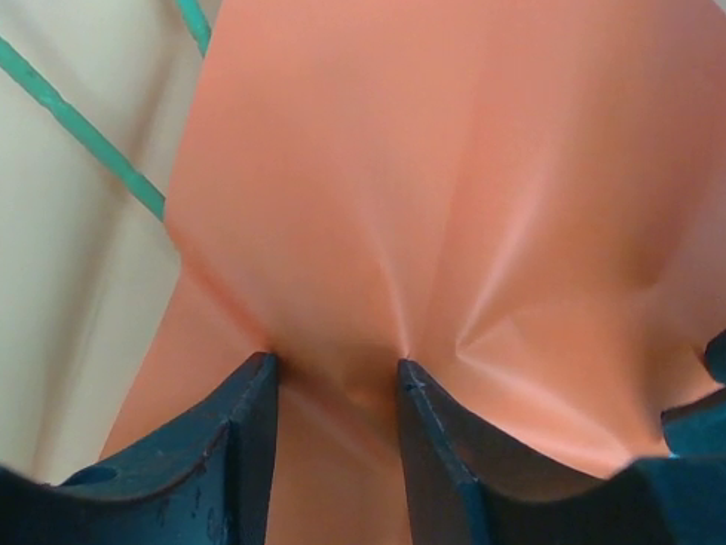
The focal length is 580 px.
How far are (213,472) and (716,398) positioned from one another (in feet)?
0.395

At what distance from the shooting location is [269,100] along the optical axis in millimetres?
149

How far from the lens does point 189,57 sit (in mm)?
151

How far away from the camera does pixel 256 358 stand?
0.140 meters

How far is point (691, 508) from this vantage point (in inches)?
1.36

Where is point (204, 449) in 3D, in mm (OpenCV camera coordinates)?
(-24, 26, 85)

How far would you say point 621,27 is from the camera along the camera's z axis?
0.166 metres

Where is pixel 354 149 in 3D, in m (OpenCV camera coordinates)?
(-0.002, -0.031, 0.150)

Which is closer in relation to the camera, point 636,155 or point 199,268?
point 199,268

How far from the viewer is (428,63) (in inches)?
6.13

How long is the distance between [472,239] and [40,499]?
0.422 ft

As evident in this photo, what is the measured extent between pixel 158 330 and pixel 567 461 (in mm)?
114

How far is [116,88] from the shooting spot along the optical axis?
148 millimetres

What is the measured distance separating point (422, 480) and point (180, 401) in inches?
2.70

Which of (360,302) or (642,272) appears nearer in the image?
(360,302)

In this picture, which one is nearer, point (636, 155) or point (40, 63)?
point (40, 63)

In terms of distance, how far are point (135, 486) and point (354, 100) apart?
112 mm

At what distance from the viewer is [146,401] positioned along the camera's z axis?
14.6cm

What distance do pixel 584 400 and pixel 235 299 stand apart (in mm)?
96

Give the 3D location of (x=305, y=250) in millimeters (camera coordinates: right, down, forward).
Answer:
(-15, -6, 147)

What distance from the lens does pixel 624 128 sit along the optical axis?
0.550 feet
